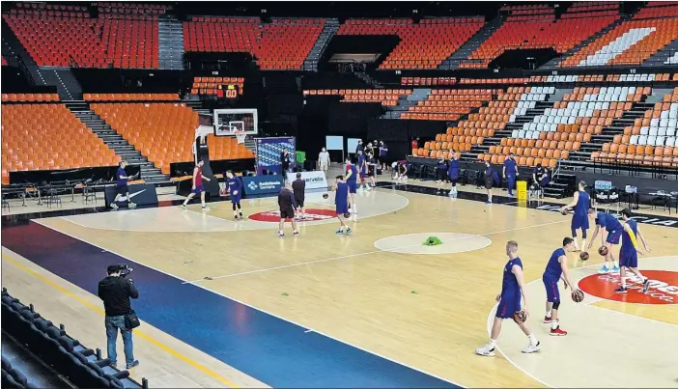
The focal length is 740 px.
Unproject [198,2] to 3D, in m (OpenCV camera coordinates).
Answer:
(-9.07, -12.41, 47.81)

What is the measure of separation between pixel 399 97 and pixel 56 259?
83.6 feet

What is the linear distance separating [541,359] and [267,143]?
2300 cm

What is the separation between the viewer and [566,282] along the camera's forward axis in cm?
1111

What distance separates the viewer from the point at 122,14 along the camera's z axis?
45.6 m

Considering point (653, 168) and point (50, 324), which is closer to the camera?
point (50, 324)

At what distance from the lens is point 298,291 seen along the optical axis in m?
14.1

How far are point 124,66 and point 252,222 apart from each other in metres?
21.3

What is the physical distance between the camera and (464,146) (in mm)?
33406

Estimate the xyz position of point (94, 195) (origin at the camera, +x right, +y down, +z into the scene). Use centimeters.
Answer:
(-944, 4, 2856)

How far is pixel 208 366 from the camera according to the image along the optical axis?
33.4ft

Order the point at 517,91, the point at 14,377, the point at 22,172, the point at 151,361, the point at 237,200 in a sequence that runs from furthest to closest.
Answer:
the point at 517,91 > the point at 22,172 > the point at 237,200 > the point at 151,361 > the point at 14,377

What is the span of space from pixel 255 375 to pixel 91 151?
943 inches

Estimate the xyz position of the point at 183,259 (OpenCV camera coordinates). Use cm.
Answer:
(-360, 150, 1722)

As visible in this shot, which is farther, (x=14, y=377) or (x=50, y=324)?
(x=50, y=324)

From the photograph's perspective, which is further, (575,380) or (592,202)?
(592,202)

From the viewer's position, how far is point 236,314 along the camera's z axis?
41.7ft

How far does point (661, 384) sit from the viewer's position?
360 inches

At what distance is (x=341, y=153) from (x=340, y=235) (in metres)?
21.8

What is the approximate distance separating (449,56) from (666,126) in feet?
57.4

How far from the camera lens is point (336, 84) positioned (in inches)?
1607

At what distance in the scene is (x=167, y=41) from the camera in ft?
144

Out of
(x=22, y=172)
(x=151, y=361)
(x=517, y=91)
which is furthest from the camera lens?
(x=517, y=91)
